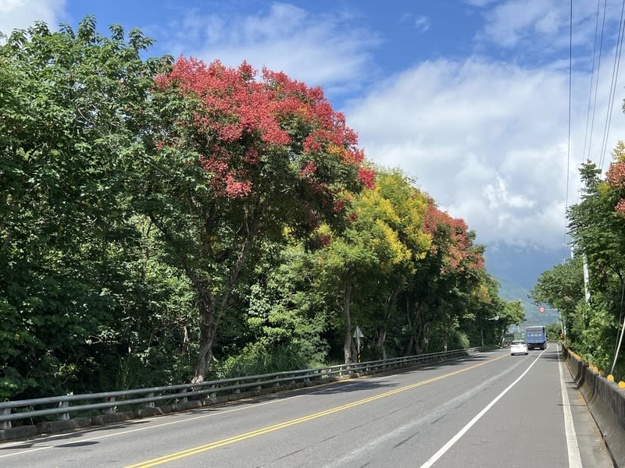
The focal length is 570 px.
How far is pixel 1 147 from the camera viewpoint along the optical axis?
13.4 metres

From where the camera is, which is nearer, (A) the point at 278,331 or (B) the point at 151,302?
(B) the point at 151,302

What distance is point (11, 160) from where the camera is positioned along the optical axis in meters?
13.7

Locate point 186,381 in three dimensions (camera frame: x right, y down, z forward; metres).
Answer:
(-5.46, 6.41, 24.80)

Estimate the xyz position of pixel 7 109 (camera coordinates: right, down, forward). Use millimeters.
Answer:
(-6802, -2778, 12773)

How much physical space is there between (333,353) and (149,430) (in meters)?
31.3

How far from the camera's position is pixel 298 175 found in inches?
730

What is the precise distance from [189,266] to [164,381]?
6782 millimetres

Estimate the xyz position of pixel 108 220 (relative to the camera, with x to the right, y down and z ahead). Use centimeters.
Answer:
(-559, -37, 1569)

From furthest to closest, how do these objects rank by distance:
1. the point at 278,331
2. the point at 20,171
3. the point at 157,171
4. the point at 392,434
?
the point at 278,331 > the point at 157,171 > the point at 20,171 > the point at 392,434

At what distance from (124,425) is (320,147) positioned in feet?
33.9

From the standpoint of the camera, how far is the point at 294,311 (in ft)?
115

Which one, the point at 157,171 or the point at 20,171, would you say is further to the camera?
the point at 157,171

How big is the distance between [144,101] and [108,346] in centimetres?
1049

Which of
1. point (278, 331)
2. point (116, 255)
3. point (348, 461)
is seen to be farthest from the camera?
point (278, 331)

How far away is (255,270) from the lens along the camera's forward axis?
1395 inches

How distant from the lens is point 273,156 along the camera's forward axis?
17812 millimetres

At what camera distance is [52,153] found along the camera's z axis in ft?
47.5

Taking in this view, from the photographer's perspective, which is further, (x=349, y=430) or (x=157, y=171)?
(x=157, y=171)

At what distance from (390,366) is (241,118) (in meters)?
29.3

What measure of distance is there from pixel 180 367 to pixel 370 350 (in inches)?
950

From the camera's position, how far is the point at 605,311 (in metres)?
22.7

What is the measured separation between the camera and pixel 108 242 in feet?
59.9
